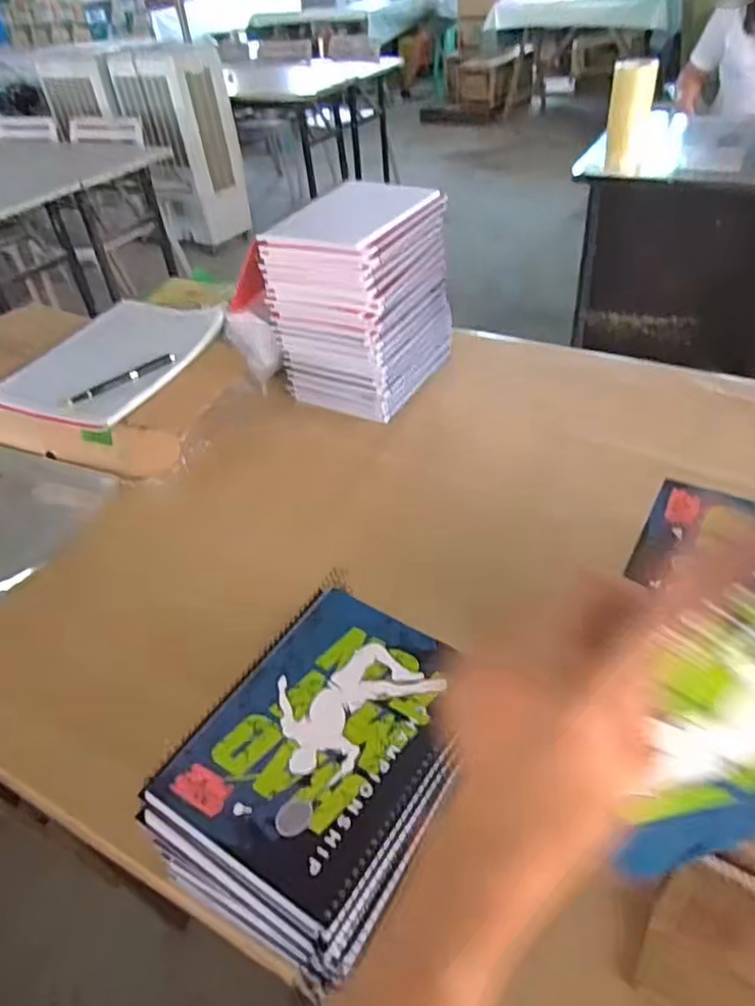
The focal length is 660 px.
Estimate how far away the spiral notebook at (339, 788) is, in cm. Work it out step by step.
Edge pixels: (424, 633), (235, 870)
Actual size ≈ 21.2 cm
Apparent size = √((424 − 235)² + (870 − 633)²) = 303 px
Depth = focal length × actual size / apparent size = 660 × 21.2 / 303 = 46.2 cm
